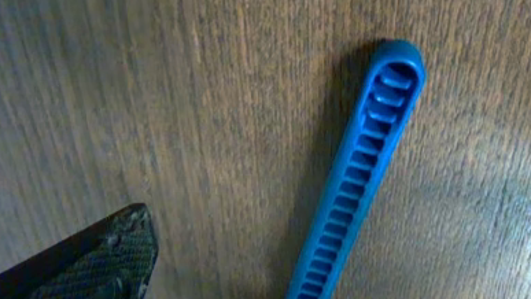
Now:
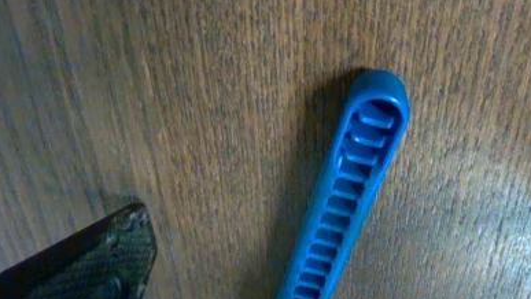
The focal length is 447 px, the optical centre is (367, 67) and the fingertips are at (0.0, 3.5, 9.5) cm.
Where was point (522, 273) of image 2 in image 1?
[524, 233]
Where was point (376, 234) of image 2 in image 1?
[392, 193]
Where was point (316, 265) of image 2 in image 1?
[339, 217]
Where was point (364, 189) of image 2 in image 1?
[384, 145]
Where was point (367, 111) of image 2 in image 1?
[388, 74]
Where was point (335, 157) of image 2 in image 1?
[359, 115]
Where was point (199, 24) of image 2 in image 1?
out of view
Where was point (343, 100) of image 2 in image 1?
[366, 67]
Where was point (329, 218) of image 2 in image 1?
[352, 172]
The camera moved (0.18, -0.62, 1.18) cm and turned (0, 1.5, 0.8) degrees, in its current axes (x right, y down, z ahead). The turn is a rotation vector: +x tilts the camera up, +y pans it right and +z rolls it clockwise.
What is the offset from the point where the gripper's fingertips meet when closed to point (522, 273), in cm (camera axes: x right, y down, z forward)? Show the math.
In image 1: (524, 233)
Lens distortion: small
Corrected for the turn = (524, 233) rotated by (0, -1.5, -0.8) degrees = (513, 229)
Parallax in y = 229 − 273 = -44 px
Pixels from centre = 229 − 67 = 162 px
Depth = (focal length × move down − pixels from centre × move ahead) / parallax = (447 × (-0.62) − 162 × 1.18) / (-44) = (-277.14 − 191.16) / (-44) = -468.3 / (-44) = 10.6 cm
Right of the camera = (x − centre x) × depth / focal length = (522 − 367) × 10.6 / 447 = 3.7 cm
Down from the camera = (y − centre y) × depth / focal length = (273 − 67) × 10.6 / 447 = 4.9 cm
From the fingertips = (right, down, depth) − fingertips = (3.7, 4.9, 10.6) − (0.0, 3.5, 9.5) = (3.7, 1.4, 1.1) cm
Between the fingers? maybe
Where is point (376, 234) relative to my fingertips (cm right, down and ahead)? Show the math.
In image 1: (392, 193)
Lens distortion: small
Corrected for the turn = (392, 193) rotated by (0, -1.5, -0.8) degrees = (382, 193)
Parallax in y = 193 − 234 = -41 px
Pixels from centre = 193 − 67 = 126 px
Depth = (focal length × move down − pixels from centre × move ahead) / parallax = (447 × (-0.62) − 126 × 1.18) / (-41) = (-277.14 − 148.68) / (-41) = -425.82 / (-41) = 10.4 cm
Right of the camera = (x − centre x) × depth / focal length = (376 − 367) × 10.4 / 447 = 0.2 cm
Down from the camera = (y − centre y) × depth / focal length = (234 − 67) × 10.4 / 447 = 3.9 cm
From the fingertips = (right, down, depth) − fingertips = (0.2, 3.9, 10.4) − (0.0, 3.5, 9.5) = (0.2, 0.4, 0.9) cm
Between the fingers? maybe
